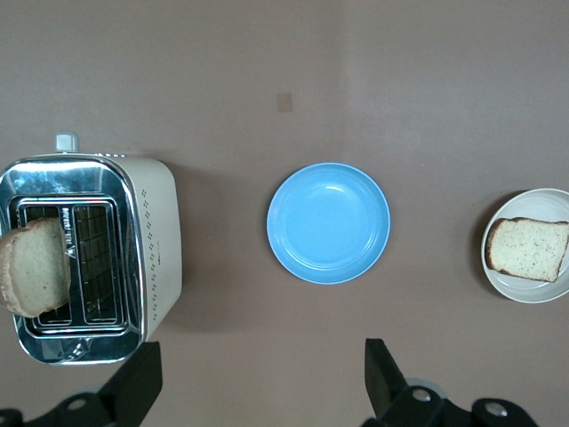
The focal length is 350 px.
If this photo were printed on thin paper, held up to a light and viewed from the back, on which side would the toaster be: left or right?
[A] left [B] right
B
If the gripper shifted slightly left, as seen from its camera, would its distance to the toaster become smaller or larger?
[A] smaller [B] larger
A
